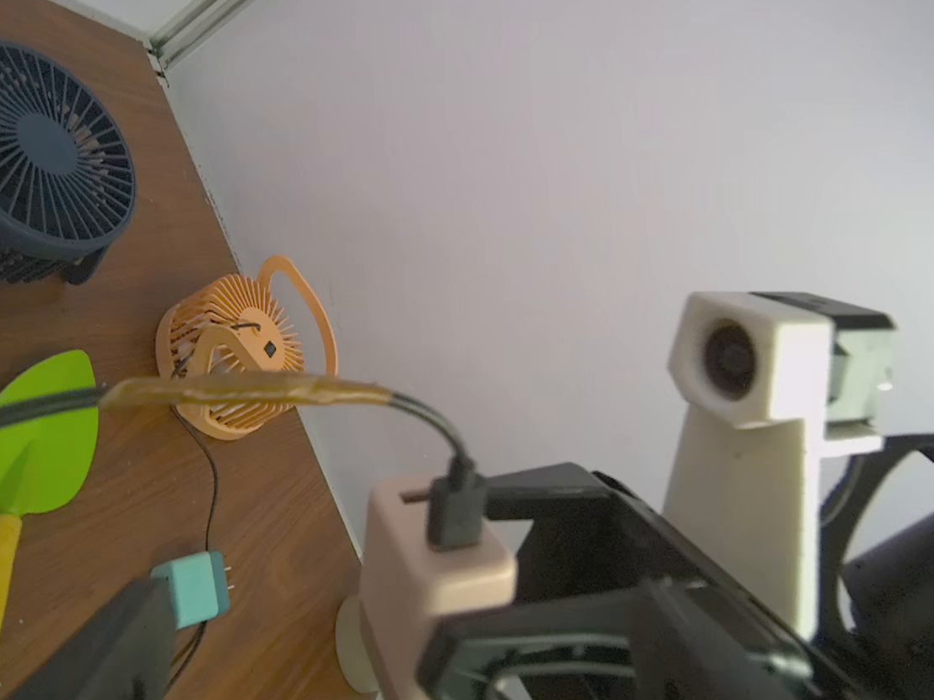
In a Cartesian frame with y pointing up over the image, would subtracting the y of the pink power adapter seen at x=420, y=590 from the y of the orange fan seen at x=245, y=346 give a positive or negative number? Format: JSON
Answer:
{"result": "positive"}
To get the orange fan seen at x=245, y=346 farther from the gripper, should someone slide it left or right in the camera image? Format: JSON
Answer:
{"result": "left"}
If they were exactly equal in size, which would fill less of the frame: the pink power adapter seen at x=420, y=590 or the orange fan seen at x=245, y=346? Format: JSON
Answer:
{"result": "the orange fan"}
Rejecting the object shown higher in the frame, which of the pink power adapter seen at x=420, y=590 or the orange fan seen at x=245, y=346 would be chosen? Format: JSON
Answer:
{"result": "the pink power adapter"}
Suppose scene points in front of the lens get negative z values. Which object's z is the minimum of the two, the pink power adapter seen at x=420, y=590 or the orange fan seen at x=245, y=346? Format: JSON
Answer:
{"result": "the orange fan"}
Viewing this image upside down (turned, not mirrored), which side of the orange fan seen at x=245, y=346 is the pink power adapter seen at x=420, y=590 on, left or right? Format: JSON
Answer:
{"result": "left"}
